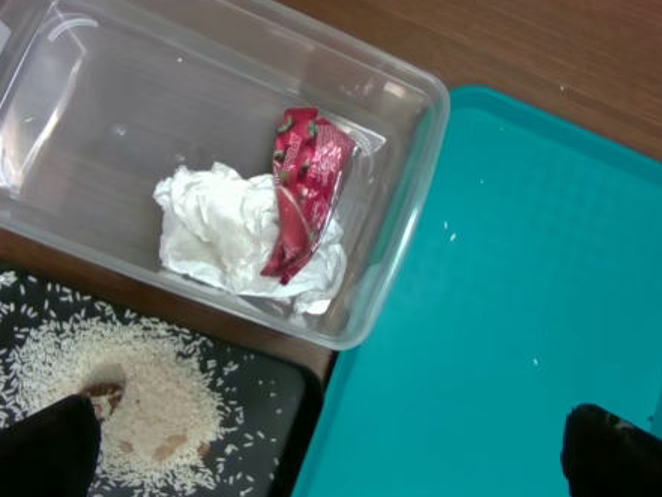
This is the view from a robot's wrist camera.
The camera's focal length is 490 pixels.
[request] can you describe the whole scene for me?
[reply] a clear plastic container holding a crumpled white tissue and a red wrapper sits on a brown wooden table. next to it are a teal tray with a few stray white bits on it and a black tray with a heap of rice that has some brown pieces in it. two dark gripper fingers show at the bottom corners.
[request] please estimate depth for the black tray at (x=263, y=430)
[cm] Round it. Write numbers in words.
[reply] thirty-eight centimetres
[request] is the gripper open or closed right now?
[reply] the gripper is open, with its two dark fingers far apart.
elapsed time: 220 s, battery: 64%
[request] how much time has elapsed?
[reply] 220 s have elapsed.
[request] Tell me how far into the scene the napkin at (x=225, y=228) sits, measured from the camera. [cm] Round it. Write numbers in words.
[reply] thirty-four centimetres
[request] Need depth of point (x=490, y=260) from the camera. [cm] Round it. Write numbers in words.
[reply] forty-one centimetres
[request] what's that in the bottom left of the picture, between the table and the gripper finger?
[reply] it's a black tray with a pile of rice grains scattered on it.
